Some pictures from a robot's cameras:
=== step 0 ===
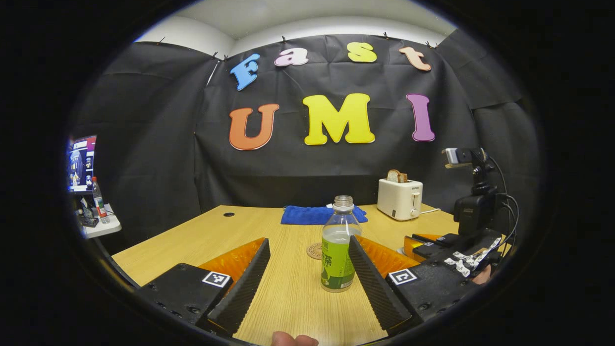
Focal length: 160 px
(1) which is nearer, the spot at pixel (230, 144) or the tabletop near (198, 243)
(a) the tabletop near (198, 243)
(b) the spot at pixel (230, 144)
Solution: (a)
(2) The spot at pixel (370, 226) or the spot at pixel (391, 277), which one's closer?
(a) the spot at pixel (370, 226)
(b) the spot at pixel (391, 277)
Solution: (b)
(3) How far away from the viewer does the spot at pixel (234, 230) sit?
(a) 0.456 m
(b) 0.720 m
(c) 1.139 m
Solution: (a)
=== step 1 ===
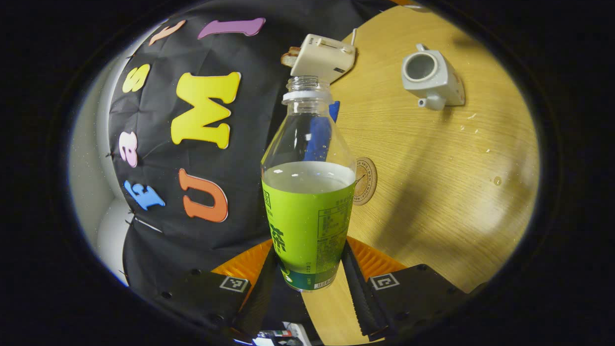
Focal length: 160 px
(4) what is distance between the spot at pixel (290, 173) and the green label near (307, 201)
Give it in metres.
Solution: 0.018 m.
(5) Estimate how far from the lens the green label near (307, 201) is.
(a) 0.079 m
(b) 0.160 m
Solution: (a)
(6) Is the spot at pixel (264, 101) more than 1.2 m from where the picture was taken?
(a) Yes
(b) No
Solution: (b)
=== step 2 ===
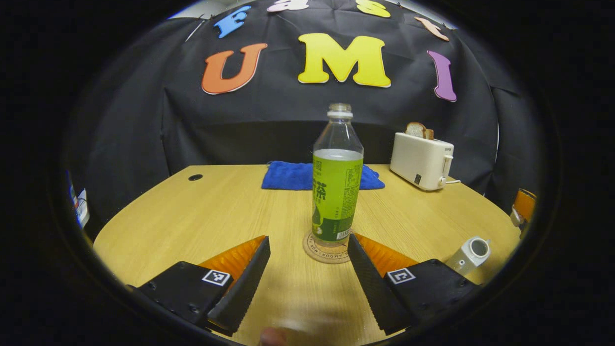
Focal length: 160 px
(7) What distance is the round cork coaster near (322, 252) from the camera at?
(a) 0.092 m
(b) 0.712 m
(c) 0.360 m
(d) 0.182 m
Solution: (d)
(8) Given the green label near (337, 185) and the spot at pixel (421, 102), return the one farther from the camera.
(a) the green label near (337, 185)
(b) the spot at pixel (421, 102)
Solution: (b)
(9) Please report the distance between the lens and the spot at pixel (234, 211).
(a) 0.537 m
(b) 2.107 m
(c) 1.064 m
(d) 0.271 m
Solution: (d)
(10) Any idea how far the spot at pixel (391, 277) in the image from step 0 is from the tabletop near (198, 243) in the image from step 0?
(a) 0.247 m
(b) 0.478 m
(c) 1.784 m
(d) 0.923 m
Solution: (b)
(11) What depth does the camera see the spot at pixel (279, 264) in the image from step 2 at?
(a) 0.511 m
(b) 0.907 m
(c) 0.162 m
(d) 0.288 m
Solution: (c)
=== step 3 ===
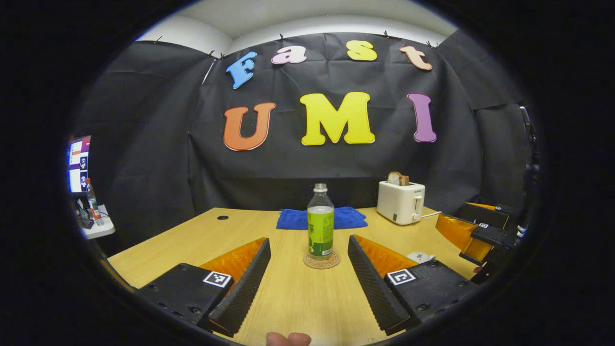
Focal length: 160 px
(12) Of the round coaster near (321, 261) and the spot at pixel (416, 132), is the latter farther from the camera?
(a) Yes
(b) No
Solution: (a)
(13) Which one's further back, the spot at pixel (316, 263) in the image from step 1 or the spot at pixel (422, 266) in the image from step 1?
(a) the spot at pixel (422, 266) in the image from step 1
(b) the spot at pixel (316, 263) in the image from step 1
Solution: (b)
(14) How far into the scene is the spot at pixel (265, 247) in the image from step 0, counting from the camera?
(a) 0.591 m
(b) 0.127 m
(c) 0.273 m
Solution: (b)
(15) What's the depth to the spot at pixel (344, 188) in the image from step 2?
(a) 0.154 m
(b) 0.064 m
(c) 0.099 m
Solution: (a)
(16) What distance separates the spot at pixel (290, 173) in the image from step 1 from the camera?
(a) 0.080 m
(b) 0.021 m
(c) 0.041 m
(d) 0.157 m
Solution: (a)
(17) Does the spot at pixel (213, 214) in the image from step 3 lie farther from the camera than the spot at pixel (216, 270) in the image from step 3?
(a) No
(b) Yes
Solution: (b)
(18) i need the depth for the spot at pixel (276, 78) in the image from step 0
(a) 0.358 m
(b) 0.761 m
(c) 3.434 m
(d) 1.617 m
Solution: (b)
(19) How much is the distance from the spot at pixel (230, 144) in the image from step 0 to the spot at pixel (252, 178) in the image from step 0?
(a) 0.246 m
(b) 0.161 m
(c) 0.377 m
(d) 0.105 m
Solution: (a)
